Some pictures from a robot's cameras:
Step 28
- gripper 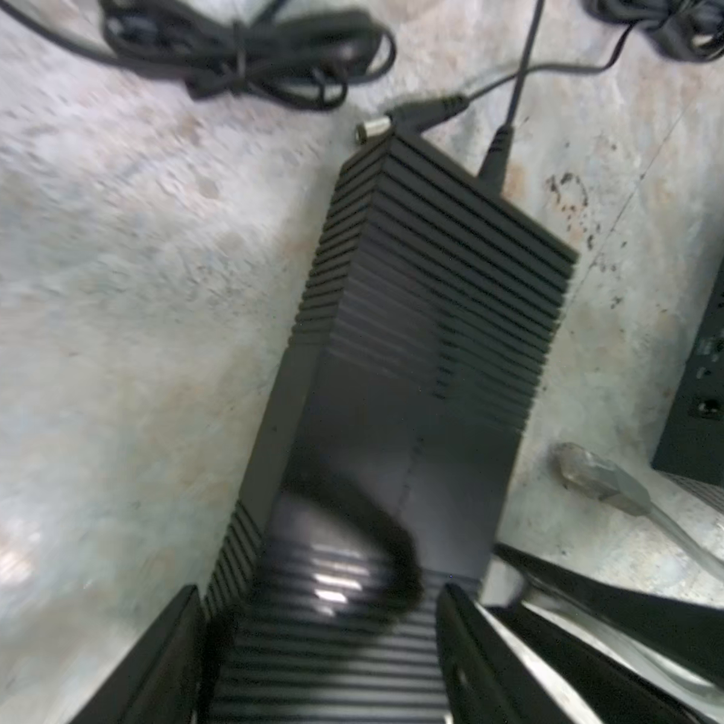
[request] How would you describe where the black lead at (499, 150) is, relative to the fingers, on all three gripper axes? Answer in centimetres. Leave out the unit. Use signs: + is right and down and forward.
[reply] 6.0, -8.9, 8.6
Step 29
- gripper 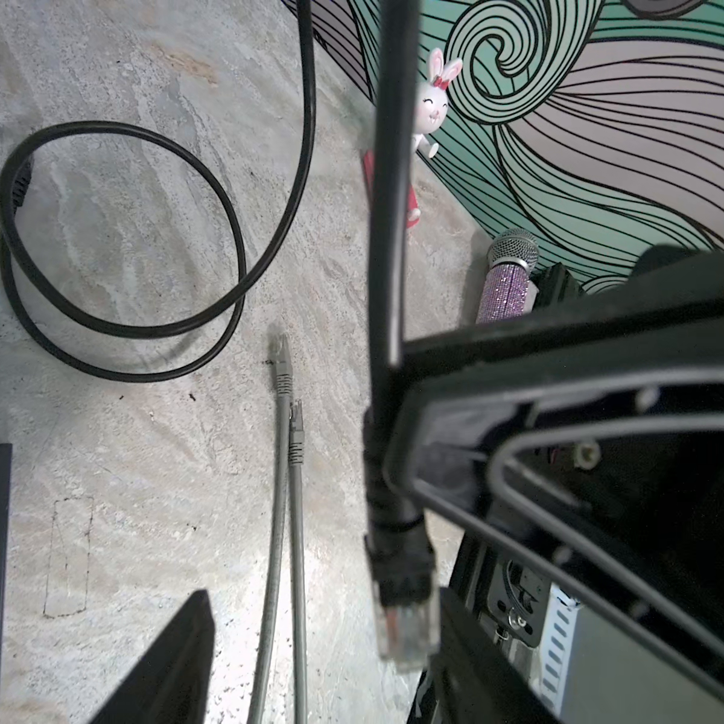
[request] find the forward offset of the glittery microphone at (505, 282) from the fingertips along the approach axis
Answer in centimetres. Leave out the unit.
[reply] 33.0
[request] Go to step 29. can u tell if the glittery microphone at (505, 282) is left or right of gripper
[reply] right
